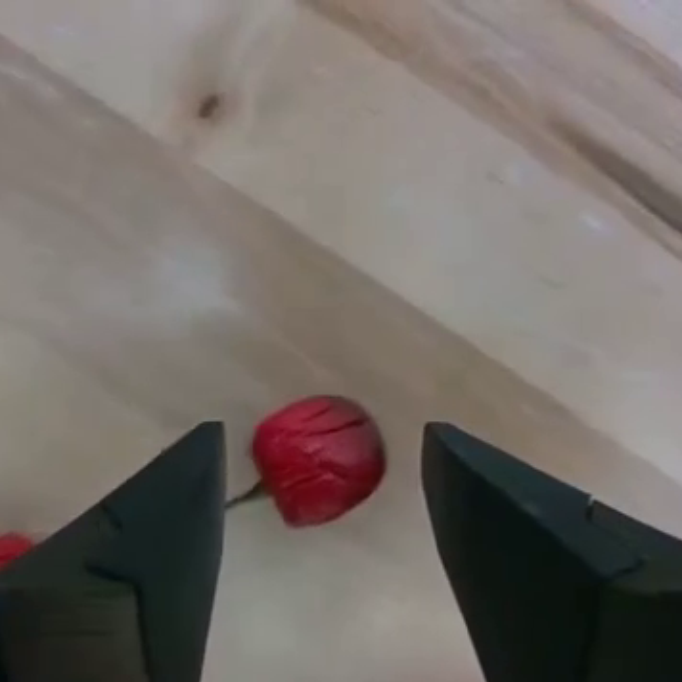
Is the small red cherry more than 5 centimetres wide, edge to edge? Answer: no
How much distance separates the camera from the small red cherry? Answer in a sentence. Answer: From the lens, the small red cherry is about 11 centimetres away.
